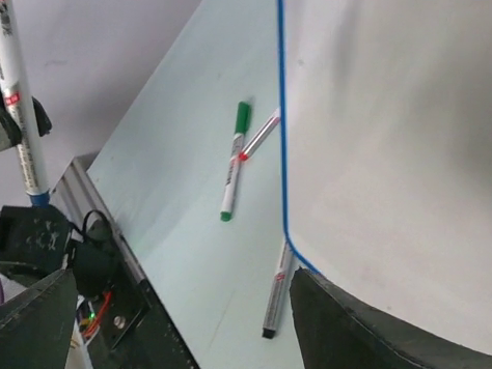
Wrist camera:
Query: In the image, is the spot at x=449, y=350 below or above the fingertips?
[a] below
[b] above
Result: a
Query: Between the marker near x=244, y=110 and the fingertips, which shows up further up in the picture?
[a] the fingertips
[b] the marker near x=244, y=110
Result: b
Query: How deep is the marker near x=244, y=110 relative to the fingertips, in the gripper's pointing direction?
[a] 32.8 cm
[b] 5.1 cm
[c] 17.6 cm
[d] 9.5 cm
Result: a
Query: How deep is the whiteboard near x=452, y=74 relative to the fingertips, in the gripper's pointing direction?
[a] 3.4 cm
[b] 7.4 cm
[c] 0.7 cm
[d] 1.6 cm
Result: b
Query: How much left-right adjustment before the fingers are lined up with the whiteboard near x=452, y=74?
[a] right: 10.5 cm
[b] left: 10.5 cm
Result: a
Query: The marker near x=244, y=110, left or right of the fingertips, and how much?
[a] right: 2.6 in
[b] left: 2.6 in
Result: a
